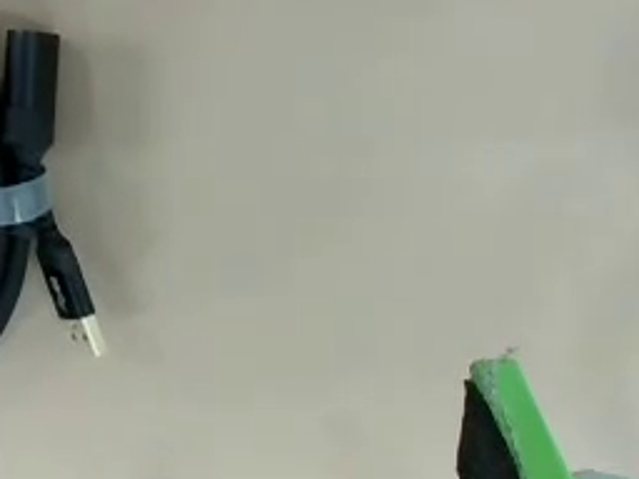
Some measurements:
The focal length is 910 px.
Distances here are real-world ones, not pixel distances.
Operator: What is the Euclidean distance between point 410,61 and point 208,36?
Robot: Approx. 6.0 centimetres
Operator: What is the Euclidean distance between point 390,377 and point 210,150?
Robot: Approx. 9.9 centimetres
Operator: What is the Euclidean distance between point 223,116 and point 475,258?
Robot: Approx. 9.4 centimetres
Operator: Let me know the depth of point 410,61.
Robot: Approx. 26.1 centimetres
